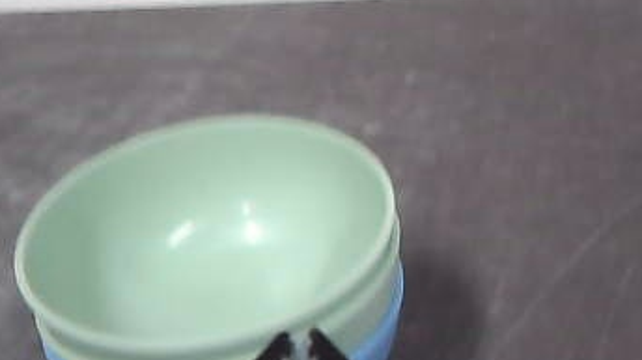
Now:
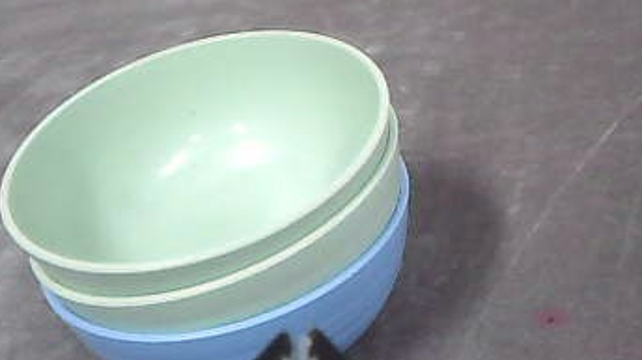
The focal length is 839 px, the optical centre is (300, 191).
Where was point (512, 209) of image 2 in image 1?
[493, 307]
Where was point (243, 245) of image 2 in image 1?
[250, 333]
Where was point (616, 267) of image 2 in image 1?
out of view
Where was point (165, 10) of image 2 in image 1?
[171, 60]
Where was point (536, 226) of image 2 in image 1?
[515, 328]
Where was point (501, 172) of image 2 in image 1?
[485, 269]
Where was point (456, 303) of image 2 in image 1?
out of view
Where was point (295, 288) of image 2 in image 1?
out of view
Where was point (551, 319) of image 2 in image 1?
out of view
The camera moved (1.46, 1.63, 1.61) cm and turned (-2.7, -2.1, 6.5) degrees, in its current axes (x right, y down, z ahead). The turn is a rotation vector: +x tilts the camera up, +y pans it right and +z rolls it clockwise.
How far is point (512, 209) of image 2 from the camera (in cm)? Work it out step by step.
In image 1: (493, 307)
Lens distortion: small
Corrected for the turn = (493, 307) rotated by (2.7, 2.1, -6.5) degrees = (534, 244)
Shift in y = 244 - 209 = 35 px
Pixels from centre = 244 - 191 = 53 px
Depth = (focal length · move down - pixels from centre · move ahead) / shift = (839 · 1.63 - 53 · 1.61) / 35 = (1367.57 - 85.33) / 35 = 1282.24 / 35 = 36.6 cm
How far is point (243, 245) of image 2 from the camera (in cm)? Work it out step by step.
In image 1: (250, 333)
Lens distortion: small
Corrected for the turn = (250, 333) rotated by (2.7, 2.1, -6.5) degrees = (295, 296)
Shift in x = 295 - 243 = 52 px
Pixels from centre = 295 - 300 = -5 px
Depth = (focal length · move right - pixels from centre · move ahead) / shift = (839 · 1.46 - (-5) · 1.61) / 52 = (1224.94 - (-8.05)) / 52 = 1232.99 / 52 = 23.7 cm
